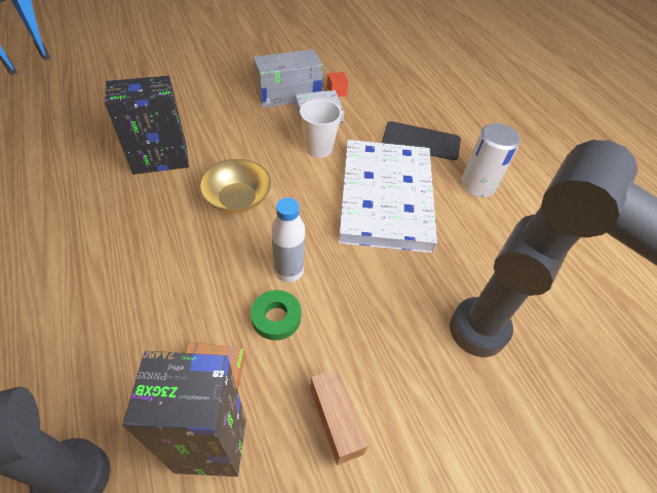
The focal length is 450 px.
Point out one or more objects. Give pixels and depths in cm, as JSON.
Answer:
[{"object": "box", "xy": [188, 413], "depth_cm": 37.8}, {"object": "can", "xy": [490, 159], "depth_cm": 75.7}, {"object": "cup", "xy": [317, 133], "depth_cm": 81.1}, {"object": "bowl", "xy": [235, 185], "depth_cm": 80.7}]

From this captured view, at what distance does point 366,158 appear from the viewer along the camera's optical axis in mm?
837

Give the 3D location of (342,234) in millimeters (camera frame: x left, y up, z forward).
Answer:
(-22, 19, 733)

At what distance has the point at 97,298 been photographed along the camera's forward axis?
661 mm

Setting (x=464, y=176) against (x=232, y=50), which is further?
(x=232, y=50)

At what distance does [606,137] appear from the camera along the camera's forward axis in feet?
3.16

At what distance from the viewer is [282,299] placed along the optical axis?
0.66 m

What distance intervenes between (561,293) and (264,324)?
46.7 cm

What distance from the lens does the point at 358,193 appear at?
2.566ft

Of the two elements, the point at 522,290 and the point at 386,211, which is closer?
the point at 522,290

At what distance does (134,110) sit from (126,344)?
1.188ft

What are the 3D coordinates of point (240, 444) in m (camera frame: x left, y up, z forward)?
(0.104, -0.234, 0.535)

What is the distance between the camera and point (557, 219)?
0.42 metres

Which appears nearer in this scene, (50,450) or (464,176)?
(50,450)

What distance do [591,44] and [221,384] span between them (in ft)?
4.27

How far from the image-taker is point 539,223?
0.46m

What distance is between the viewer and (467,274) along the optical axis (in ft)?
2.38

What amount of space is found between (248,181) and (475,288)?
428mm
